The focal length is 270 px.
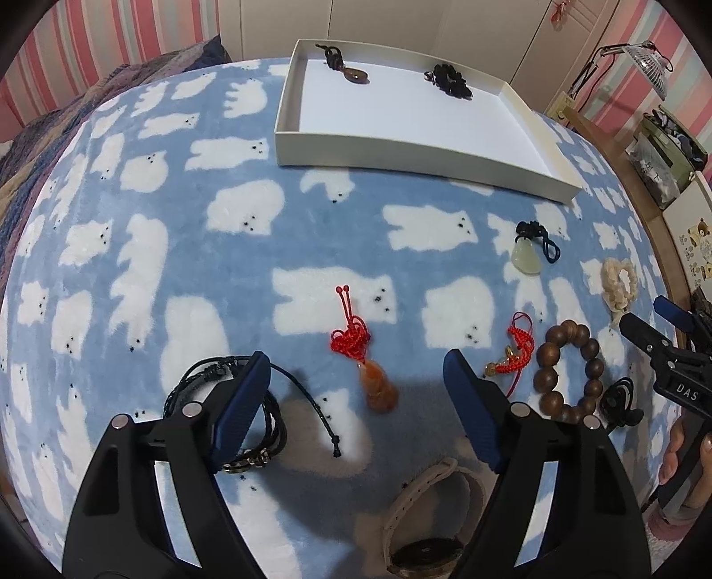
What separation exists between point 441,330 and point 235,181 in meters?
0.186

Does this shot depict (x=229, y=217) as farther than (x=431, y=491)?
Yes

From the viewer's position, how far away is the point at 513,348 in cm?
17.3

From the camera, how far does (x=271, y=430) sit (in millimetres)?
126

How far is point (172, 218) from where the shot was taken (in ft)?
0.551

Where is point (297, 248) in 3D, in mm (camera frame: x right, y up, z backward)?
(-38, 24, -176)

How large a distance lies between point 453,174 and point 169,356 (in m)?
0.258

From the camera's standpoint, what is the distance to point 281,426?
5.12 inches

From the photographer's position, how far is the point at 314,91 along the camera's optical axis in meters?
0.250

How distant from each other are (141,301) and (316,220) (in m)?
0.136

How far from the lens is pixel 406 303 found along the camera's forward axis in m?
0.173

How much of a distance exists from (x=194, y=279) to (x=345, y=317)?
101 millimetres

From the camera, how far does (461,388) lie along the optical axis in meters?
0.093

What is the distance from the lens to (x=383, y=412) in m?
0.146

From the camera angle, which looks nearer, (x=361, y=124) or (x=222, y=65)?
(x=361, y=124)

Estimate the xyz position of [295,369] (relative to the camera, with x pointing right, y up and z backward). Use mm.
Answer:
(-34, -48, -148)

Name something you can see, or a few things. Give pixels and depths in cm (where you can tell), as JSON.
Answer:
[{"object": "orange charm", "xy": [378, 387], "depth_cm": 14.5}, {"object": "watch", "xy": [427, 544]}, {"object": "white tray", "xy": [410, 102], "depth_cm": 26.8}, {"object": "blue blanket", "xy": [267, 249], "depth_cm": 17.2}]
